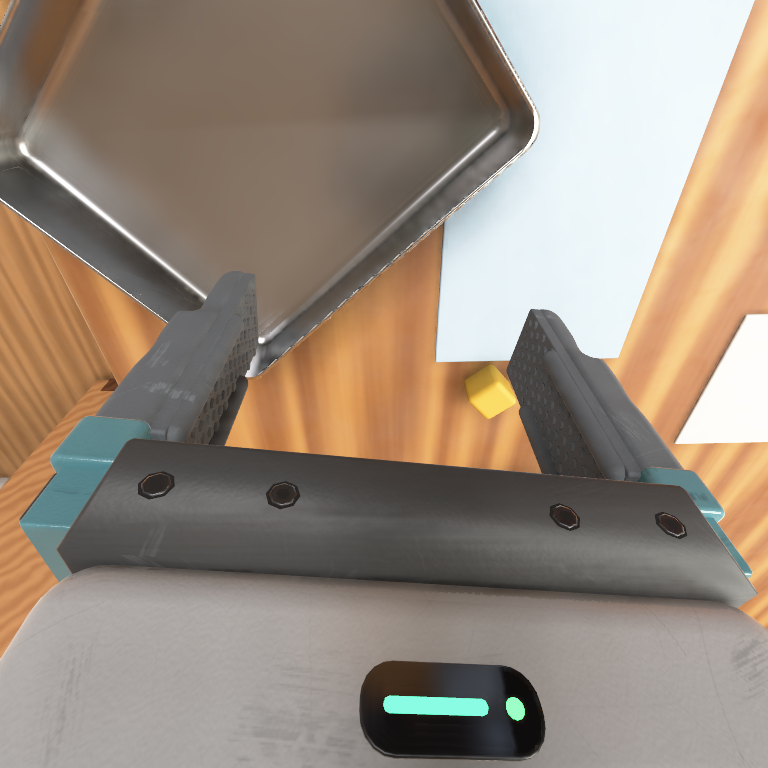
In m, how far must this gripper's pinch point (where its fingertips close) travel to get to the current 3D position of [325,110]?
0.14

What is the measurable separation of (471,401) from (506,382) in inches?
1.32

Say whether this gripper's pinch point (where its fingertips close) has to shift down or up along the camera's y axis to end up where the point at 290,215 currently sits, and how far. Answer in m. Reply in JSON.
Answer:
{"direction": "up", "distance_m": 0.080}

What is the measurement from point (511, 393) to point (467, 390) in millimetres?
32

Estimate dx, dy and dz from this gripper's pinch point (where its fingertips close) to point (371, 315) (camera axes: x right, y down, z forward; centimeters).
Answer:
(-1.1, -2.8, 14.6)

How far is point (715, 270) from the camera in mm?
280

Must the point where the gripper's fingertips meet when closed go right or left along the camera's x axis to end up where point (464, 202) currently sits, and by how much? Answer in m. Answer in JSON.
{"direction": "right", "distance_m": 0.037}

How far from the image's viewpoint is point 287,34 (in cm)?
20.1

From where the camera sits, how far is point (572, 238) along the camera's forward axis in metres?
0.26

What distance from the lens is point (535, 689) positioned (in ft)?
0.15

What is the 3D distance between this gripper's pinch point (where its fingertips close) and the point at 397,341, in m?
0.16

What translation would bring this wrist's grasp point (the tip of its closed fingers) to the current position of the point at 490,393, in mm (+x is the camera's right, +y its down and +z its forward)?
(75, 28, 154)

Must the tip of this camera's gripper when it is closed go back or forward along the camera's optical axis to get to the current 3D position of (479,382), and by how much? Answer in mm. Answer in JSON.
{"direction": "forward", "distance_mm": 163}

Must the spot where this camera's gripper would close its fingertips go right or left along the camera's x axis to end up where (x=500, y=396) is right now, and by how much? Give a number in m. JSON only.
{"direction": "right", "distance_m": 0.083}

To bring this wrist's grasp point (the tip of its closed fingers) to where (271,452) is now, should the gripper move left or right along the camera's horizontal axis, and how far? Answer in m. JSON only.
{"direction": "left", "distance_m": 0.021}

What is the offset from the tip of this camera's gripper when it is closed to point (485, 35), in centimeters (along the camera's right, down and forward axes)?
(3.9, -12.1, 1.9)

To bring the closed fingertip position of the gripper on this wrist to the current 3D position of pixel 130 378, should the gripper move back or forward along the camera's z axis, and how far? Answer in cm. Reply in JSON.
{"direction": "back", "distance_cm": 6.2}

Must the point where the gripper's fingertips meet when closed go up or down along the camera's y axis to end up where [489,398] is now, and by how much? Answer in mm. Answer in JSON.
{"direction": "down", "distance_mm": 32}

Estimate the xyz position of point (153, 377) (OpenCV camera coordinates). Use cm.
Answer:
(-5.0, -0.1, 9.1)

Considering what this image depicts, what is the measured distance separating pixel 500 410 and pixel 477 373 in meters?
0.03
